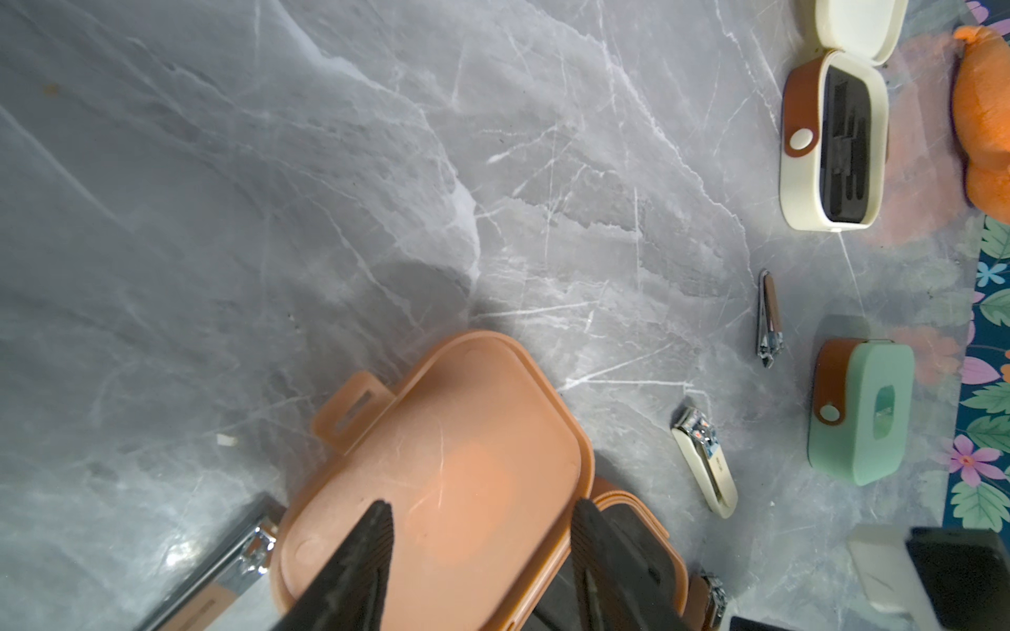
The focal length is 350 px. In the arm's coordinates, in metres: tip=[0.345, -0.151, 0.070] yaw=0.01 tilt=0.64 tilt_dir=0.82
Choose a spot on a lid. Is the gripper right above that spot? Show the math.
Lid: pixel (437, 469)
Spot straight below the gripper: (439, 460)
Gap right in the picture ≈ -0.001 m
Gap up in the picture ≈ -0.003 m
Picture right, in the arm's axes = (cos(yaw), sin(yaw)) = (cos(0.01), sin(0.01)) = (1.000, 0.010)
Picture up, in the arm's axes = (-sin(yaw), cos(yaw)) = (-0.010, 1.000)
Move = gap right × picture right + gap up × picture up = -0.001 × (1.000, 0.010) + (-0.003) × (-0.010, 1.000) = (-0.001, -0.003) m
New position = tip + move = (0.345, -0.151) + (-0.001, -0.003) = (0.344, -0.154) m
Distance to move = √((-0.001)² + (-0.003)²) = 0.003 m
Lined up (within 0.02 m)? 0.003 < 0.02, so yes
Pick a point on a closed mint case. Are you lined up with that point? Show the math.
Closed mint case: pixel (868, 404)
Spot straight below the gripper: (439, 460)
Gap right in the picture ≈ 0.347 m
Gap up in the picture ≈ -0.017 m, ignoring height (the point only appears above the landing spot because of the viewpoint)
Picture right, in the arm's axes = (cos(yaw), sin(yaw)) = (cos(0.01), sin(0.01)) = (1.000, 0.010)
Picture up, in the arm's axes = (-sin(yaw), cos(yaw)) = (-0.010, 1.000)
Move = gap right × picture right + gap up × picture up = 0.347 × (1.000, 0.010) + (-0.017) × (-0.010, 1.000) = (0.347, -0.014) m
New position = tip + move = (0.345, -0.151) + (0.347, -0.014) = (0.692, -0.165) m
Distance to move = √(0.347² + (-0.014)²) = 0.347 m
Lined up (within 0.02 m)? 0.347 ≥ 0.02, so no
